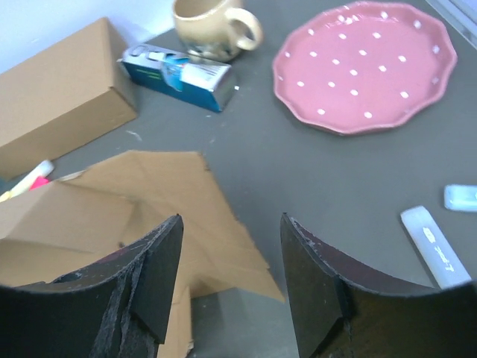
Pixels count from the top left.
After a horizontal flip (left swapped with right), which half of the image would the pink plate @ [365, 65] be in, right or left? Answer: left
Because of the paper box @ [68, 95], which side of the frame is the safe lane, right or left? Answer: right
